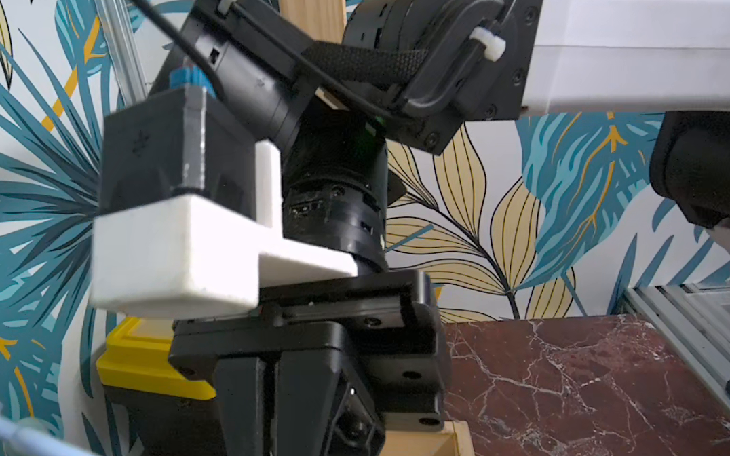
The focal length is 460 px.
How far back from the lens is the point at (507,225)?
about 79.9 cm
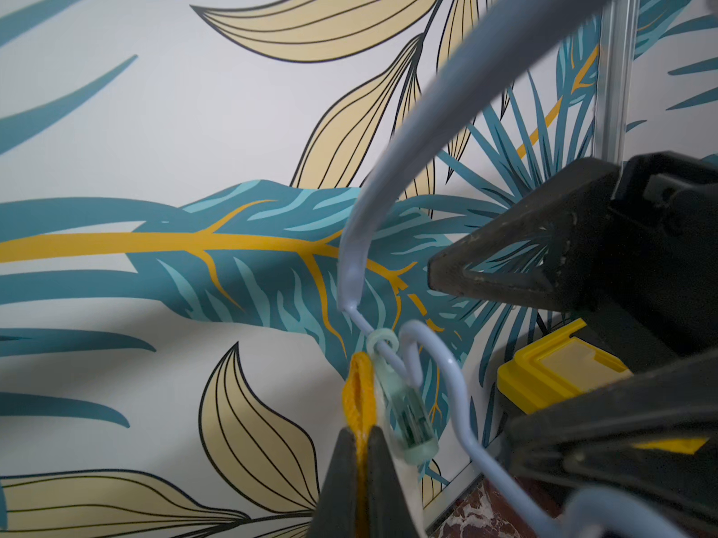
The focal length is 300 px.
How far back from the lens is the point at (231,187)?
about 24.4 cm
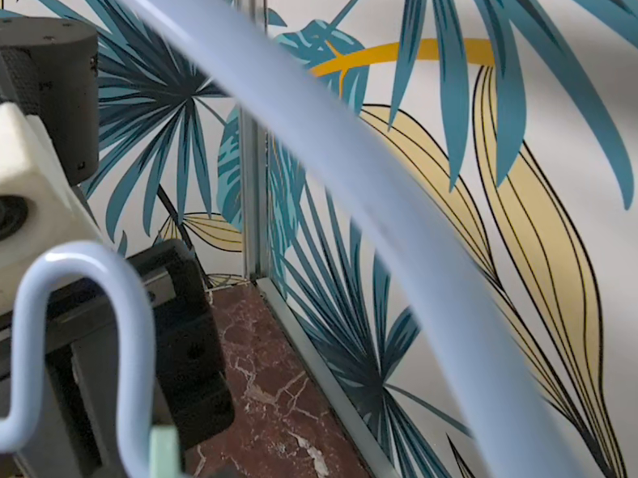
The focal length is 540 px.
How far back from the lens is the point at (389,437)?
about 60.5 cm
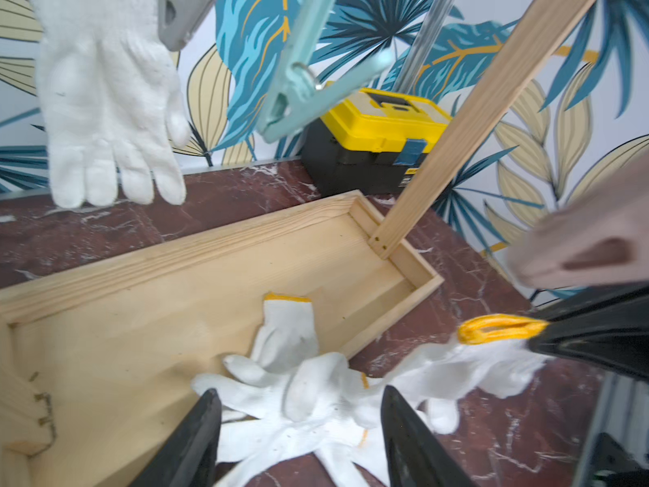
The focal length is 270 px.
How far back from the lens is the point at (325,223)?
about 55.6 cm
